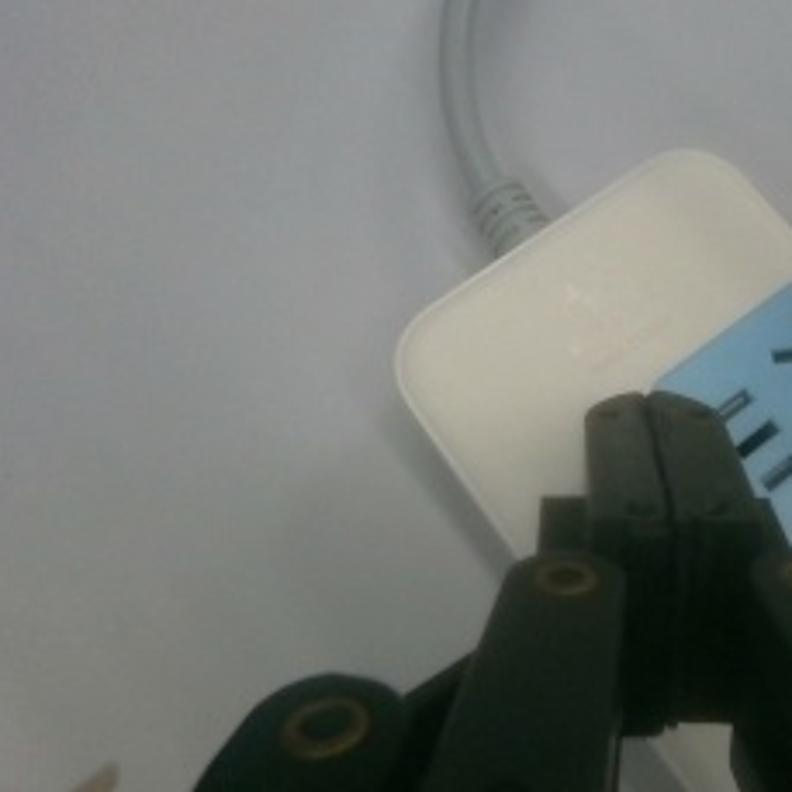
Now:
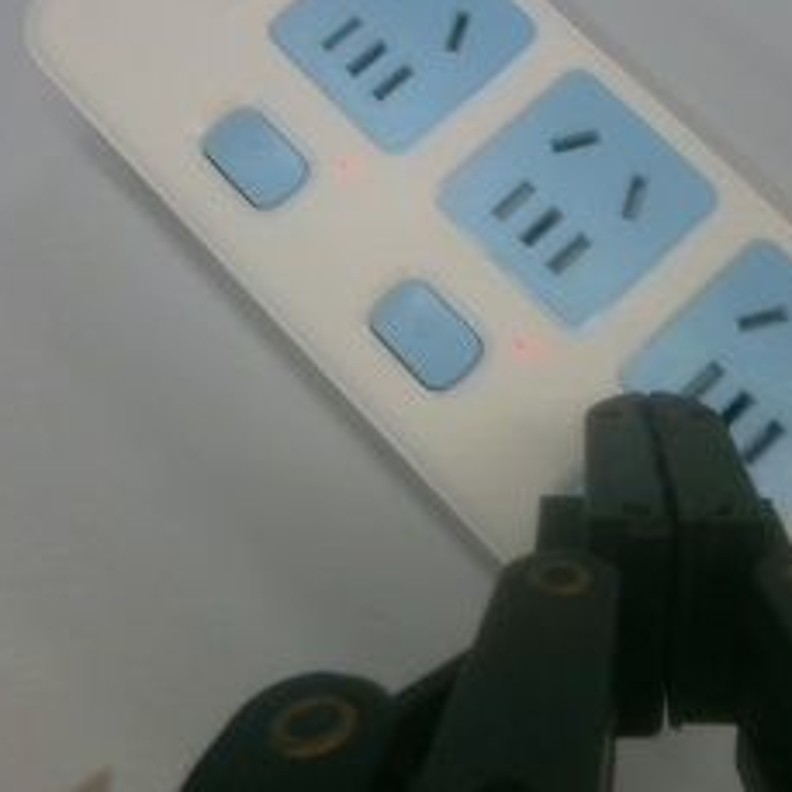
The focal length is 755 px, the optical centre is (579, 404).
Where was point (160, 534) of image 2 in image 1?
out of view
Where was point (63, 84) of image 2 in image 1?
[430, 421]
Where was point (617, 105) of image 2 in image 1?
out of view
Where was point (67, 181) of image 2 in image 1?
[364, 463]
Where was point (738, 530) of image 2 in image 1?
on the gripper
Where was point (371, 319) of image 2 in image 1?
hidden
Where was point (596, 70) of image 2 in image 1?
out of view
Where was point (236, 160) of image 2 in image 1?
hidden
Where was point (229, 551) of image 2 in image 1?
out of view
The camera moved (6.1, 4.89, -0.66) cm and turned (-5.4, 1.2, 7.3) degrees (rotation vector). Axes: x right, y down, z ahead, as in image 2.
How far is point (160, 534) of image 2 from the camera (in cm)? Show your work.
In image 1: out of view, so can't triangulate
Estimated depth: about 14.2 cm
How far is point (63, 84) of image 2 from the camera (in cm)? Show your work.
In image 1: (430, 421)
Lens distortion: small
With the camera's turn undone = (430, 421) rotated by (5.4, -1.2, -7.3) degrees = (412, 370)
Parallax in x = 412 - 63 = 349 px
Pixels from centre = 412 - 579 = -167 px
Depth = (focal length * move right - pixels from centre * move ahead) / parallax = (755 * 6.1 - (-167) * (-0.66)) / 349 = (4605.5 - 110.22) / 349 = 4495.28 / 349 = 12.9 cm
